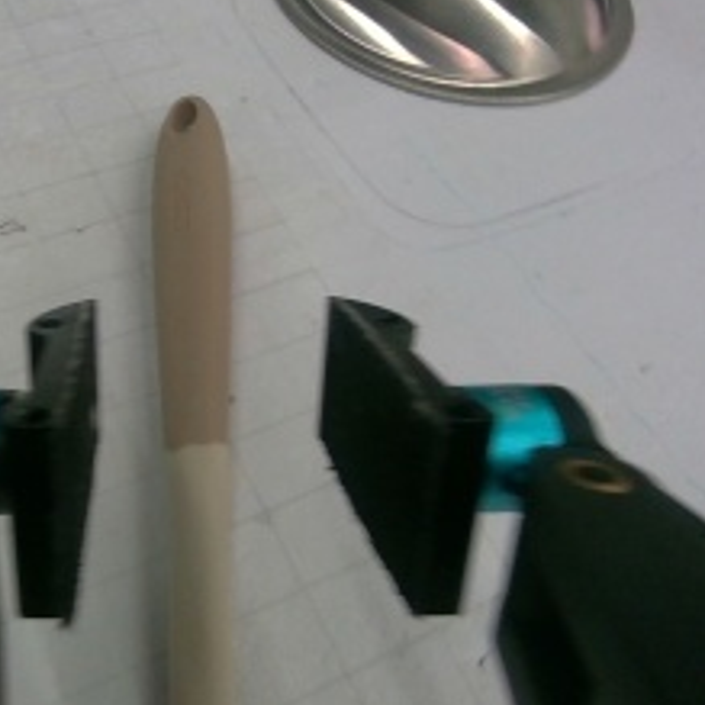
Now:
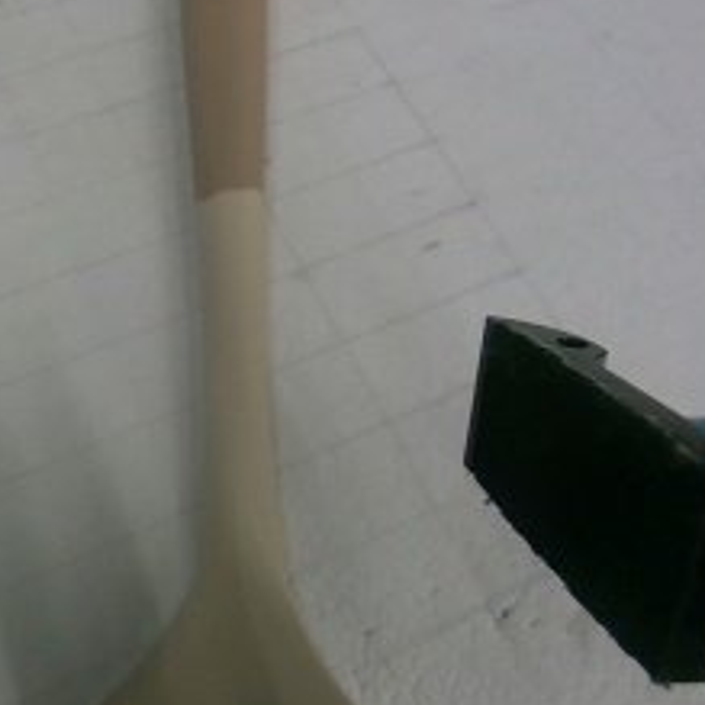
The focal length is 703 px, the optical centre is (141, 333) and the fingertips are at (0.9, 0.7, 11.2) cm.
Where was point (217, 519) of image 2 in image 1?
out of view
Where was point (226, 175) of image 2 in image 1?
[194, 427]
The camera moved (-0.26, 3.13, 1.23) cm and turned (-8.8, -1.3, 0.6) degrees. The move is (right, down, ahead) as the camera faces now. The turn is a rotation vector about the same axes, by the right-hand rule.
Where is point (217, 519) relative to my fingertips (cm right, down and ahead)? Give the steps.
Match in image 1: out of view, so can't triangulate
Depth by eye ≈ 14.0 cm
Right of the camera = (x − centre x) × depth / focal length = (217 − 141) × 14.0 / 703 = 1.5 cm
Down from the camera = (y − centre y) × depth / focal length = (519 − 333) × 14.0 / 703 = 3.7 cm
From the fingertips = (right, down, depth) − fingertips = (1.5, 3.7, 14.0) − (0.9, 0.7, 11.2) = (0.6, 3.0, 2.8) cm
Is that point where the fingertips would close? no
